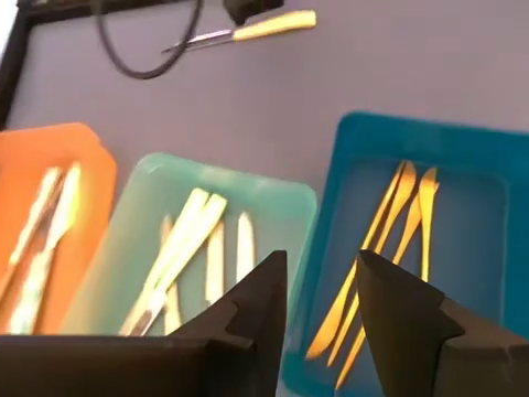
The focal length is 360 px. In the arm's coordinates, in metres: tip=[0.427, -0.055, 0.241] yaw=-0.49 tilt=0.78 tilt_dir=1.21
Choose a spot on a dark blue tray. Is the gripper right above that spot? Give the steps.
Dark blue tray: pixel (527, 222)
Where the gripper would land: (333, 329)
Offset right in the picture ~ 0.176 m
Offset up in the picture ~ 0.085 m
Picture right, in the arm's axes = (cos(yaw), sin(yaw)) = (cos(-0.49), sin(-0.49)) = (0.882, -0.471)
Picture up, in the arm's axes = (-sin(yaw), cos(yaw)) = (0.471, 0.882)
Move = offset right * picture right + offset up * picture up = 0.176 * (0.882, -0.471) + 0.085 * (0.471, 0.882) = (0.195, -0.008) m
Target = tip + move = (0.427, -0.055) + (0.195, -0.008) = (0.622, -0.063) m
Length of the move = sqrt(0.195**2 + (-0.008)**2) = 0.195 m
Lined up (within 0.02 m)? 0.195 >= 0.02, so no
